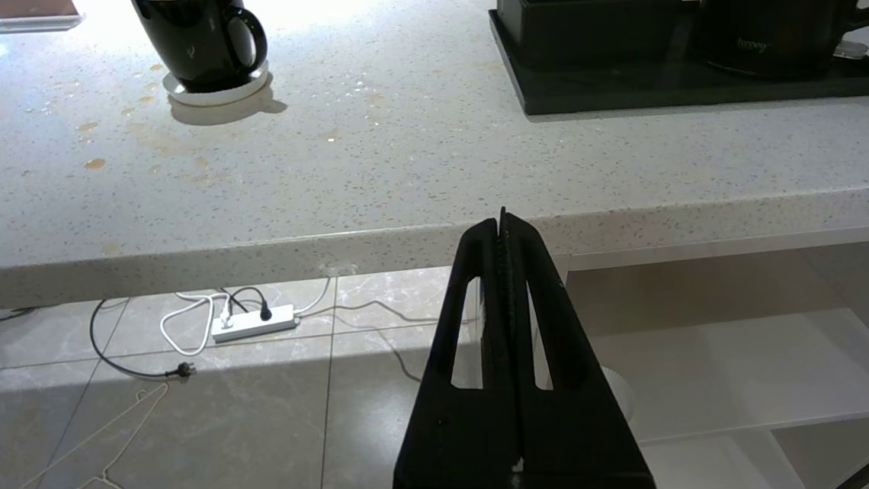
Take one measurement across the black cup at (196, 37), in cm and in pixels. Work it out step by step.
Actual size ~ 9.5 cm
Edge pixels: (158, 54), (253, 14)
Apparent size = sqrt((253 - 158)**2 + (54 - 14)**2) = 103 px
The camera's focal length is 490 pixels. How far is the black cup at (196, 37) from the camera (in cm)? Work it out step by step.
Depth = focal length * actual size / apparent size = 490 * 9.5 / 103 = 45.2 cm
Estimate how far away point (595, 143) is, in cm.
39.9
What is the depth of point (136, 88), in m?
0.502
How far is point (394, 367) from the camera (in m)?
1.264
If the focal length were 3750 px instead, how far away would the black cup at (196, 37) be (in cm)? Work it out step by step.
Depth = focal length * actual size / apparent size = 3750 * 9.5 / 103 = 345.9 cm
